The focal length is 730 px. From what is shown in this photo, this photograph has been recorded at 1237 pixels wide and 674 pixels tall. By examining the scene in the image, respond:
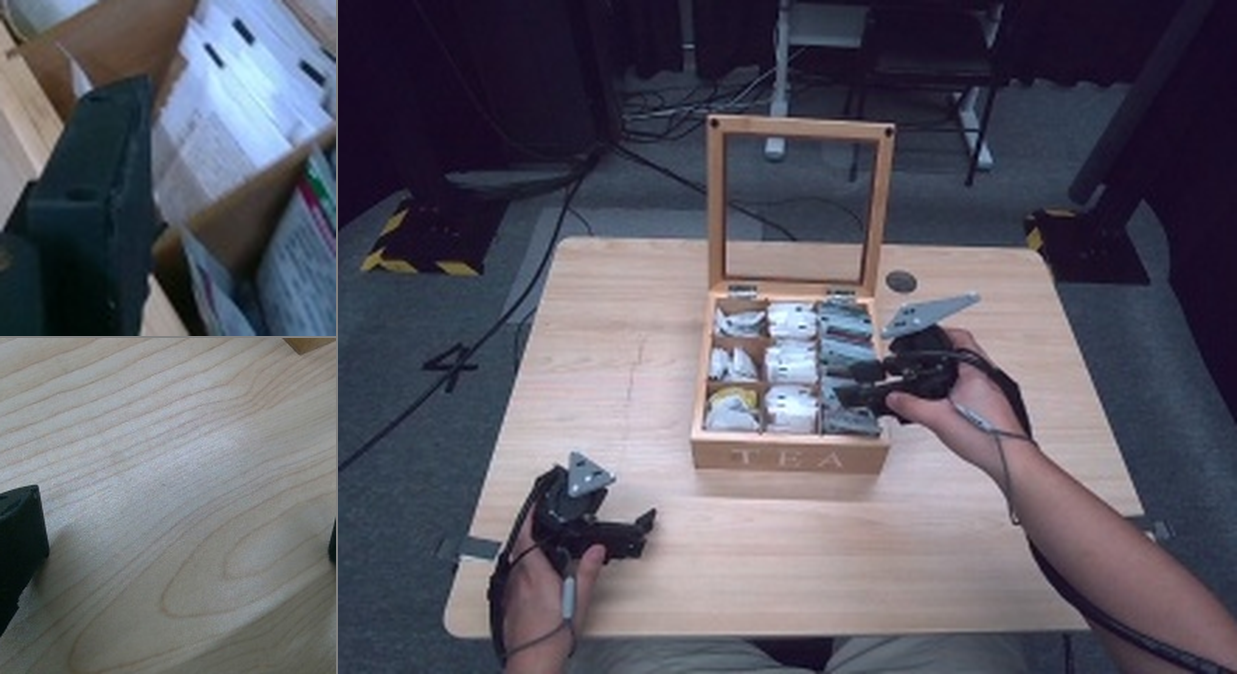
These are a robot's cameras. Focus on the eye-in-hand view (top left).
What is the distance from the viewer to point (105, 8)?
8.04 inches

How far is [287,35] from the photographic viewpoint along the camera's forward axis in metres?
0.197

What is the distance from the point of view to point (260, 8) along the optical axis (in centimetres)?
20.2

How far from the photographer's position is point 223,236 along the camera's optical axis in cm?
18.2

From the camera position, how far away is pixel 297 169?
6.98 inches

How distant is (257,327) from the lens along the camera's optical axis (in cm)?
19.4

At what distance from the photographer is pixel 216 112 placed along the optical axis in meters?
0.206

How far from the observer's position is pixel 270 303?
0.646 feet

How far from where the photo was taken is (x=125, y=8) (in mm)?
208

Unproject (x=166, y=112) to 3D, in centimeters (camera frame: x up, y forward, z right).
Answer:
(1.7, 22.3, 0.0)

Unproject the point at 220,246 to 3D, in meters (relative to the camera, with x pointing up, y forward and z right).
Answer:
(-0.019, 0.183, 0.013)

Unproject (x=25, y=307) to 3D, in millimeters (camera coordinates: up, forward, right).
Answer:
(-12, 66, -12)
